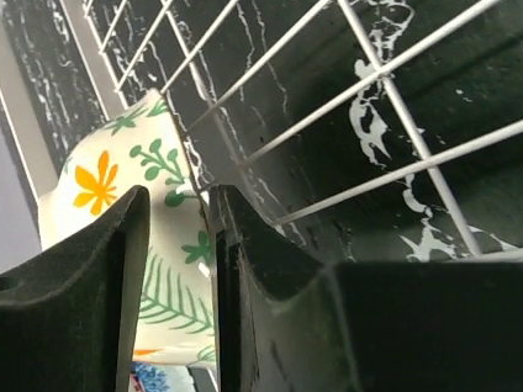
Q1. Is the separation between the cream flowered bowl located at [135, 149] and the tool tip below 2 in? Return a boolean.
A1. True

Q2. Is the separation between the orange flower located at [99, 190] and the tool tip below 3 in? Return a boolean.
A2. True

